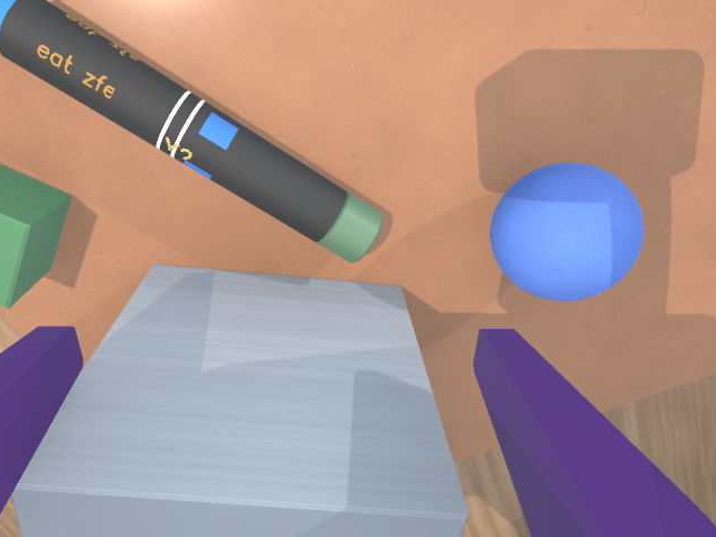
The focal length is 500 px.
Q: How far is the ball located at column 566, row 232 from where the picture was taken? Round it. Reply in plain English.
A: The ball located at column 566, row 232 sits about 0.13 metres away.
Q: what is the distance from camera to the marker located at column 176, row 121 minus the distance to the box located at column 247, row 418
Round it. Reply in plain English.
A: About 0.02 metres further away.
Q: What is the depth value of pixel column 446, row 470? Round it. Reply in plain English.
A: Depth: 0.11 metres.
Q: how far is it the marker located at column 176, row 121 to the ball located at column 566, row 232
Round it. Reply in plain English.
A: 0.11 metres or so.
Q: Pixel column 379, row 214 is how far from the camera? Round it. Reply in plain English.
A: About 0.15 metres.
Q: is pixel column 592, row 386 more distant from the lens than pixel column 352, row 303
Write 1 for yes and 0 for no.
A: 1
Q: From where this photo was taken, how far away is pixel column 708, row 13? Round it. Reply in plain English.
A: Its depth is about 0.15 metres.
